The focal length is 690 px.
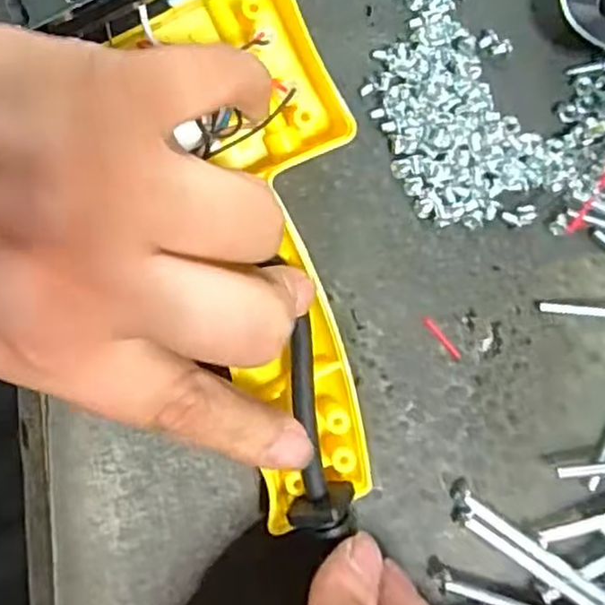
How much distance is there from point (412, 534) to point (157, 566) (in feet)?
0.257

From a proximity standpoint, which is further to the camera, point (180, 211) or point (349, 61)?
point (349, 61)

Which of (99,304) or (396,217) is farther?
(396,217)

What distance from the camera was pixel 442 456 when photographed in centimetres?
24.1

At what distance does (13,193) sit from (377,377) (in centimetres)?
13.4

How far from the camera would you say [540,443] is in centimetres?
24.9

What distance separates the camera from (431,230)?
241mm

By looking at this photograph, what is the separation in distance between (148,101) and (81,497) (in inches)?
5.08

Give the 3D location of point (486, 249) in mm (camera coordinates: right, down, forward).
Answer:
(59, -20, 244)

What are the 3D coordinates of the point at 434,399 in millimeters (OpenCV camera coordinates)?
(39, 27, 239)

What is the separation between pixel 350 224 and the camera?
235mm

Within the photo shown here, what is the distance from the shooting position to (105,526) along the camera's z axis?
0.733ft

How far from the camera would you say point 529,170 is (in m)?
0.248

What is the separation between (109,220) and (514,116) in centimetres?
15.9

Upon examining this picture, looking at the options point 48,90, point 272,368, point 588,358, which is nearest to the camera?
point 48,90

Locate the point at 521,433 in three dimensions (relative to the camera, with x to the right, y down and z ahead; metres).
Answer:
(0.065, 0.037, 0.246)

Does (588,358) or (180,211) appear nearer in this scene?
(180,211)

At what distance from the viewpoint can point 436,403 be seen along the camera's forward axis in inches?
9.42

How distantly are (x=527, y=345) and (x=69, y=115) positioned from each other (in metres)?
0.166

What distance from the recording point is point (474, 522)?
0.784 ft

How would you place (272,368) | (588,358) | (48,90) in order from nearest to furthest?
(48,90), (272,368), (588,358)

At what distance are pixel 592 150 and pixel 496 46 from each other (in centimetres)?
4.7

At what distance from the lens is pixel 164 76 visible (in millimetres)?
154
